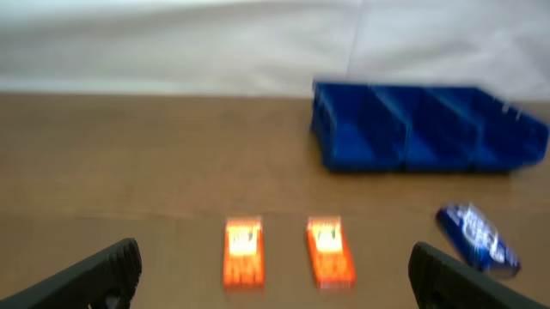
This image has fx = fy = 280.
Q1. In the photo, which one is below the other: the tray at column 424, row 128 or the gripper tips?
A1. the gripper tips

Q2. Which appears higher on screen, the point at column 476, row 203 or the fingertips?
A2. the point at column 476, row 203

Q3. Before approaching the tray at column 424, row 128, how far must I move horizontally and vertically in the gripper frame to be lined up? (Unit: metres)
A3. right 0.231 m, then down 0.089 m

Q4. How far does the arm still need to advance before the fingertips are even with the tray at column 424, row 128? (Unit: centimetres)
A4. 37.0 cm

